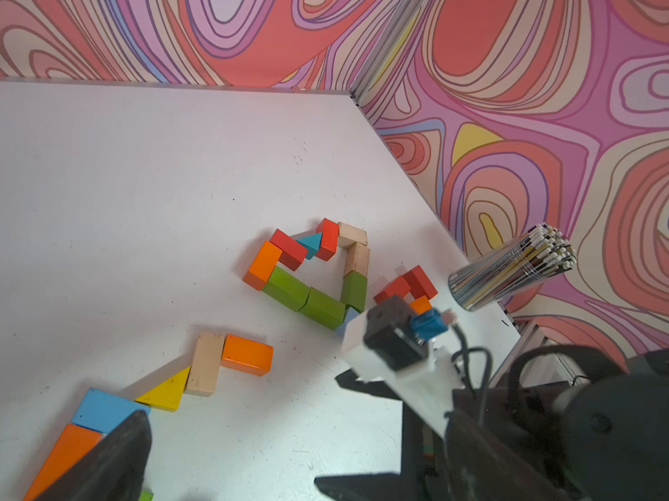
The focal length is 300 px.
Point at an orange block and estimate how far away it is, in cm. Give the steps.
Position in the image: (245, 356)
Opposite edges: (223, 349), (271, 362)
Apparent span = sqrt((271 - 223)**2 + (362 - 349)**2) = 50 px
True span ~ 5.9 cm
Depth = focal length * true span / apparent span = 300 * 5.9 / 50 = 35.4 cm
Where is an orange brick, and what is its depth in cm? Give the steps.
Position in the image: (257, 276)
Opposite edges: (251, 286), (275, 245)
Apparent span = sqrt((275 - 251)**2 + (286 - 245)**2) = 48 px
True span ~ 6.6 cm
Depth = focal length * true span / apparent span = 300 * 6.6 / 48 = 41.2 cm
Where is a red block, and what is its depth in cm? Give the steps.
Position in the image: (293, 257)
Opposite edges: (270, 239), (303, 261)
Apparent span = sqrt((303 - 270)**2 + (261 - 239)**2) = 40 px
True span ~ 5.8 cm
Depth = focal length * true span / apparent span = 300 * 5.8 / 40 = 43.5 cm
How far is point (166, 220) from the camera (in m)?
0.41
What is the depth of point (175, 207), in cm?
43.0
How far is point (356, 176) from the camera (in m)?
0.66
